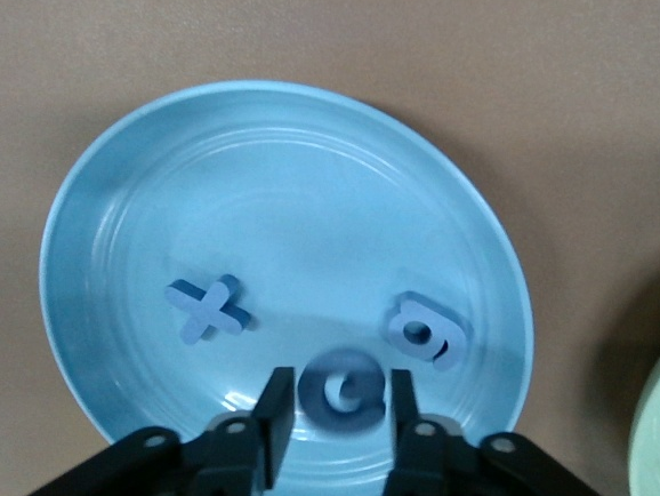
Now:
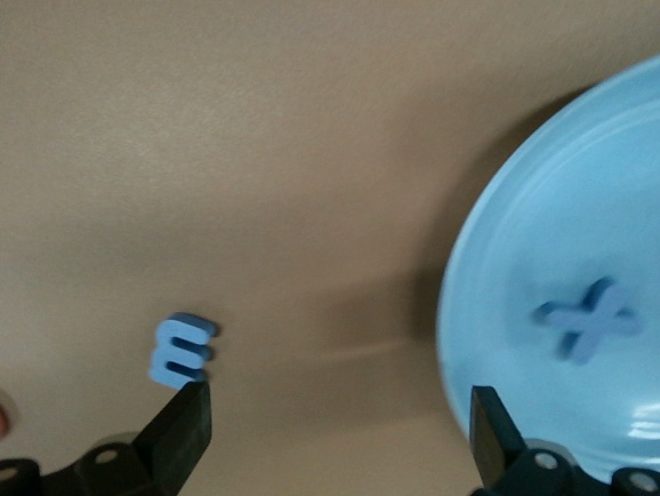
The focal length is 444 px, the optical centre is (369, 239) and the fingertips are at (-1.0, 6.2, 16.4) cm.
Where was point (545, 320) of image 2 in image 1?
[166, 293]
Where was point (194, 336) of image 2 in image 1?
out of view
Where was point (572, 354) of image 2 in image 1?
[183, 332]
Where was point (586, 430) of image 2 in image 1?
[194, 398]
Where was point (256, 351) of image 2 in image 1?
out of view
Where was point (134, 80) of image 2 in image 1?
out of view
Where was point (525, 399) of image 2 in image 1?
[157, 359]
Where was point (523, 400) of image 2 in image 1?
[156, 360]
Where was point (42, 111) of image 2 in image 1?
out of view
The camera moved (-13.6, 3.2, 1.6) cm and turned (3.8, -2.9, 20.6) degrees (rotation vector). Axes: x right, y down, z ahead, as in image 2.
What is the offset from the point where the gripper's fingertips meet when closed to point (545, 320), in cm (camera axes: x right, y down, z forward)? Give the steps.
Same point in image 1: (166, 293)
Lens distortion: small
Without the rotation = (166, 293) rotated by (-3.8, 2.9, -20.6) degrees = (226, 385)
Parallax in x = 226 − 545 = -319 px
Pixels from centre = 226 − 369 = -143 px
Depth = (focal length × move right − pixels from centre × move ahead) ÷ parallax = (444 × (-13.6) − (-143) × 1.6) ÷ (-319) = (-6038.4 − (-228.8)) ÷ (-319) = -5809.6 ÷ (-319) = 18.2 cm
Right of the camera = (x − centre x) × depth ÷ focal length = (545 − 369) × 18.2 ÷ 444 = 7.2 cm
Down from the camera = (y − centre y) × depth ÷ focal length = (320 − 239) × 18.2 ÷ 444 = 3.3 cm
From the fingertips = (right, down, depth) − fingertips = (7.2, 3.3, 18.2) − (-1.0, 6.2, 16.4) = (8.2, -2.9, 1.8) cm
Between the fingers? no
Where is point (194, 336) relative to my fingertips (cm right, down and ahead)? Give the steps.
Same point in image 1: out of view, so can't triangulate
Depth ≈ 20.2 cm
Right of the camera = (x − centre x) × depth ÷ focal length = (194 − 369) × 20.2 ÷ 444 = -8.0 cm
Down from the camera = (y − centre y) × depth ÷ focal length = (336 − 239) × 20.2 ÷ 444 = 4.4 cm
From the fingertips = (right, down, depth) − fingertips = (-8.0, 4.4, 20.2) − (-1.0, 6.2, 16.4) = (-7.0, -1.8, 3.8) cm
Between the fingers? no
